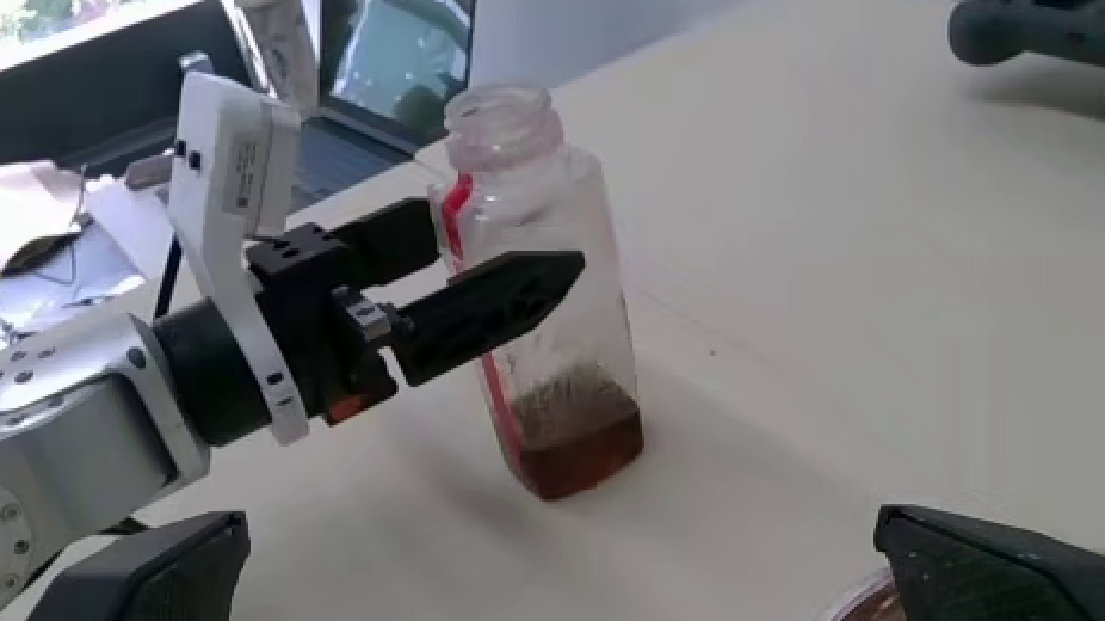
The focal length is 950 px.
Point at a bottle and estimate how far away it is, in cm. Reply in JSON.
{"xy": [526, 194], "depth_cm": 30.9}
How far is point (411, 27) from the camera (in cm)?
101.3
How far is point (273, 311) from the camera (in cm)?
29.9
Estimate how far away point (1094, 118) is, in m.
0.517
